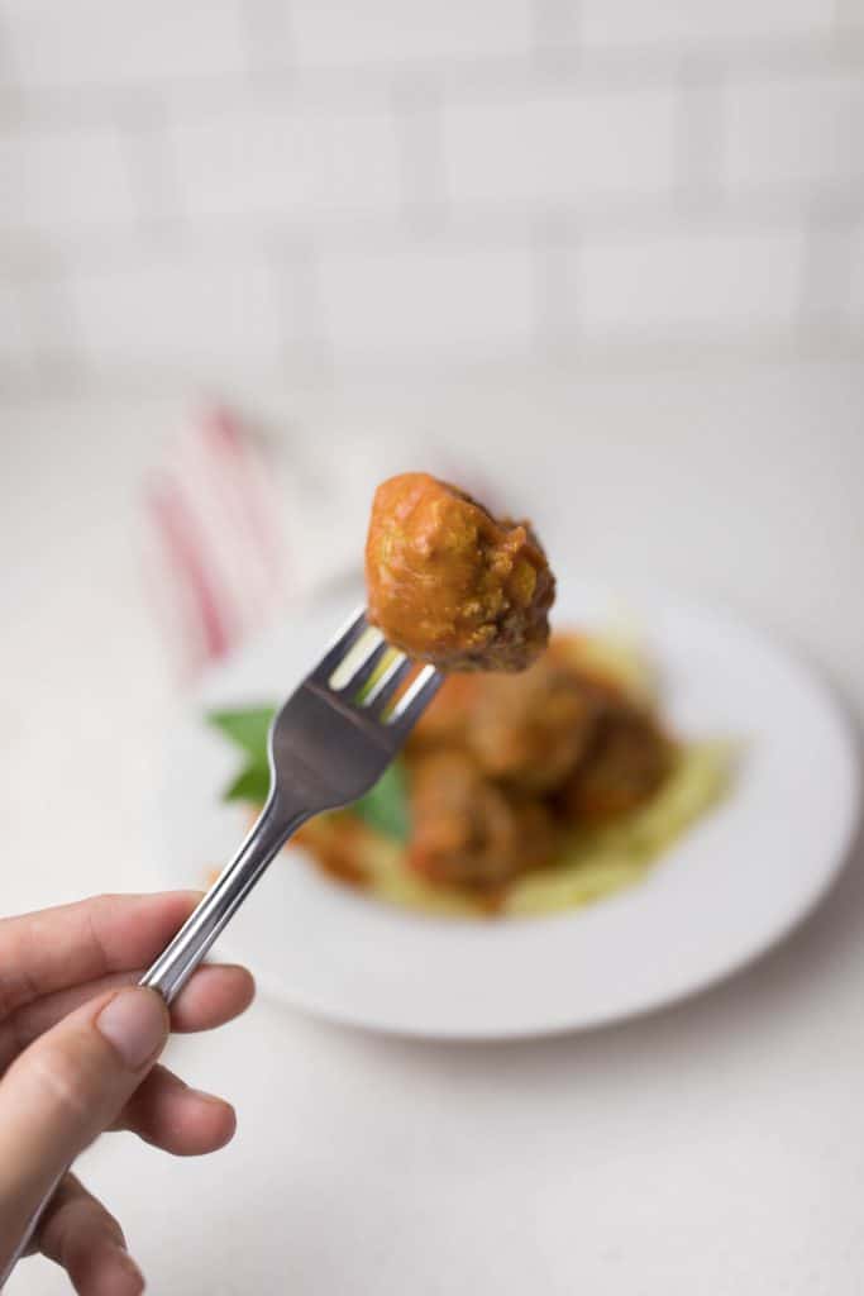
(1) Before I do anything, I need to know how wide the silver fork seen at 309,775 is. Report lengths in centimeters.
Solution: The silver fork seen at 309,775: about 2.2 cm.
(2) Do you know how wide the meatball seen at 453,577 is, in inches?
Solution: Close to 1.5 in.
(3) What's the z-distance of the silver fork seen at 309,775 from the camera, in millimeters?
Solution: 487 mm or so.
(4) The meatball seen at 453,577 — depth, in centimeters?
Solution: About 45.4 cm from the camera.
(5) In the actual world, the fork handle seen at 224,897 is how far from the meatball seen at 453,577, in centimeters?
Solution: Around 8.1 cm.
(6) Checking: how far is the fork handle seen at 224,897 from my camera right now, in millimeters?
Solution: Roughly 448 mm from the viewpoint.
